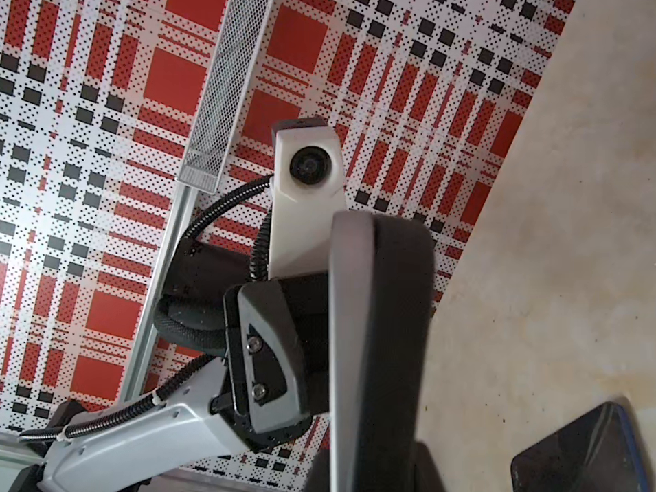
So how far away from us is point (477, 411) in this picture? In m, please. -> Depth: 0.554 metres.
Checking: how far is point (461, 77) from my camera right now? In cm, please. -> Somewhere near 67.6 centimetres.
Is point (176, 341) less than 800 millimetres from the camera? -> Yes
